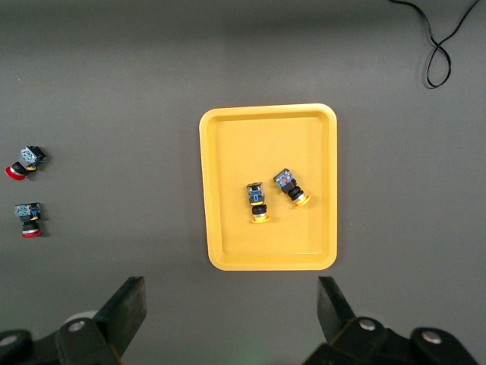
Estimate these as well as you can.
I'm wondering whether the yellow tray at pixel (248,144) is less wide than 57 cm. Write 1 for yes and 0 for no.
1

